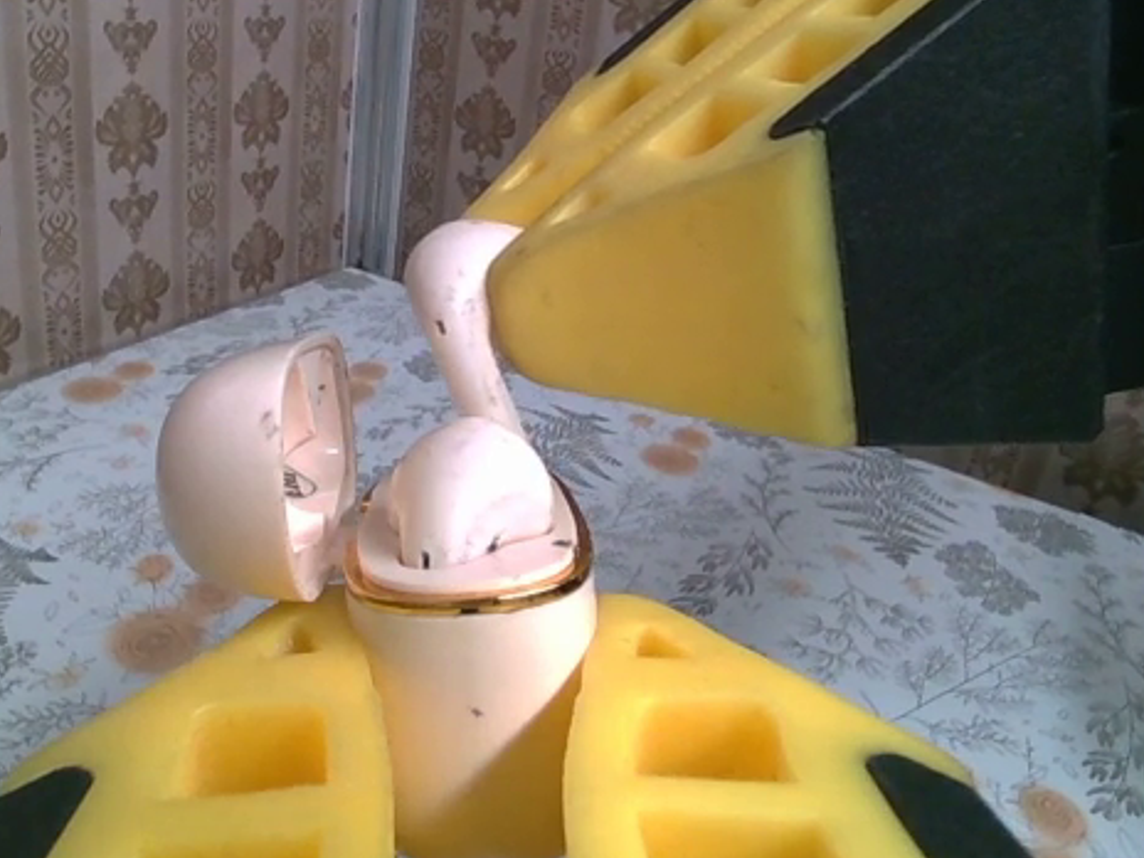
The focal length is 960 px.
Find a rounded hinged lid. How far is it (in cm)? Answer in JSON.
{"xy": [257, 464], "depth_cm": 7.6}
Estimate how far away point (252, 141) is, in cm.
86.4
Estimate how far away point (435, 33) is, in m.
0.930
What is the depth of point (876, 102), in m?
0.087
